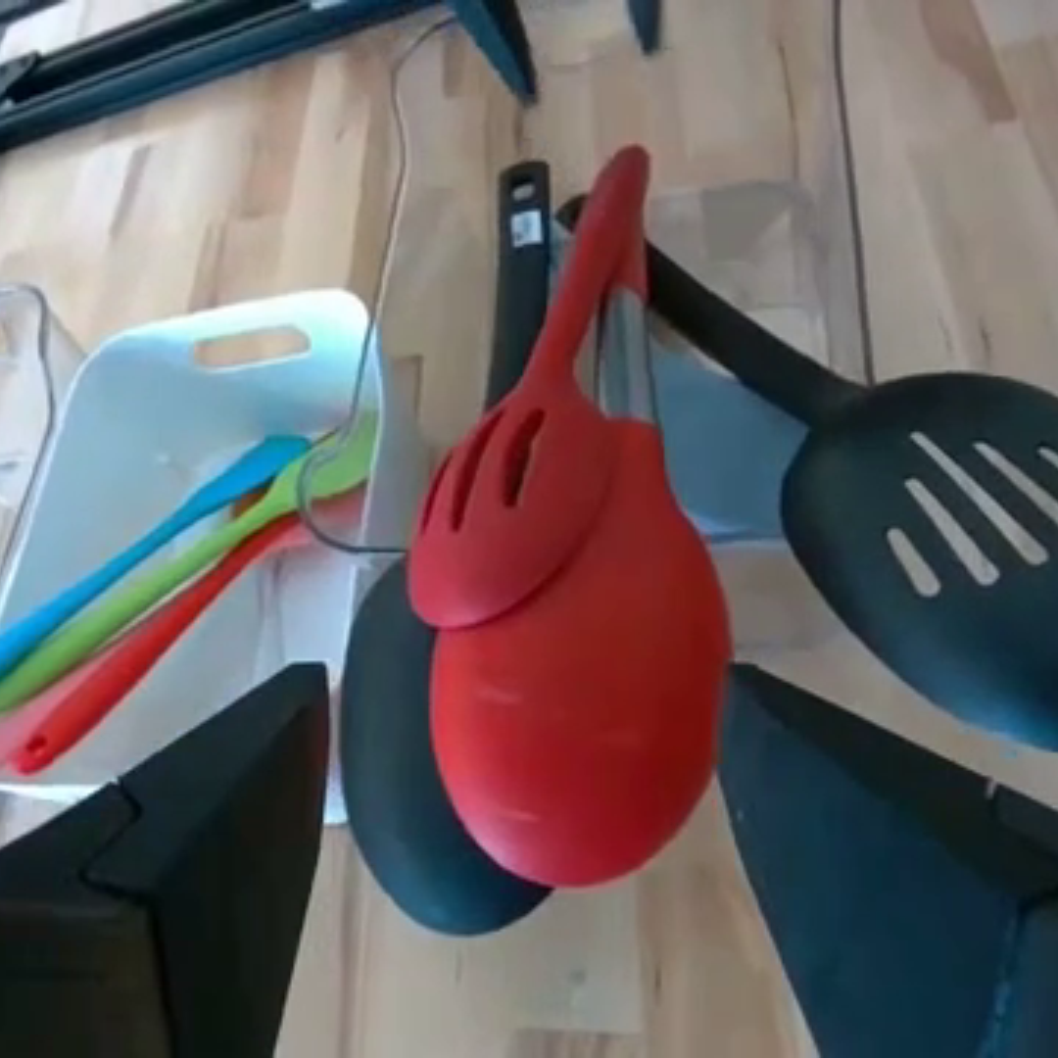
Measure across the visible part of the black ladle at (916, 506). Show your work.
True span ~ 6.5 cm
Endpoints: (838, 612), (1012, 379)
Span in pixels = sqrt((1012 - 838)**2 + (612 - 379)**2) = 291 px
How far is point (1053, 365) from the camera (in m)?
0.333
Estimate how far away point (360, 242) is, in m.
0.505
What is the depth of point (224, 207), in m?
0.564
